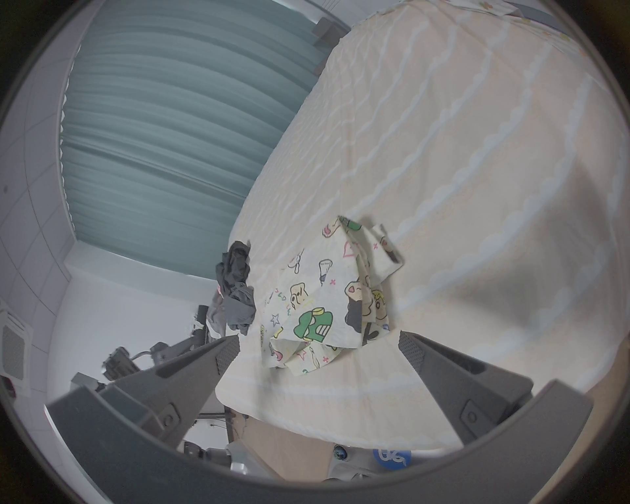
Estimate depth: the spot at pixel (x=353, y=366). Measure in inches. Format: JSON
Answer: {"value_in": 7.4}
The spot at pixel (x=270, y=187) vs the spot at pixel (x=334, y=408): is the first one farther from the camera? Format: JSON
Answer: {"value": true}
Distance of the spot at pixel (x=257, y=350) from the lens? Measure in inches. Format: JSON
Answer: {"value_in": 16.7}
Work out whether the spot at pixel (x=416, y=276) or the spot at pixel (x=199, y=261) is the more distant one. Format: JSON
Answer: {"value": "spot at pixel (x=199, y=261)"}
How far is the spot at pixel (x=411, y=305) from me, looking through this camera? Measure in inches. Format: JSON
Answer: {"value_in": 6.2}
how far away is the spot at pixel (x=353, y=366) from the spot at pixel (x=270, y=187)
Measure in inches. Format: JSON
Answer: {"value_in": 31.4}
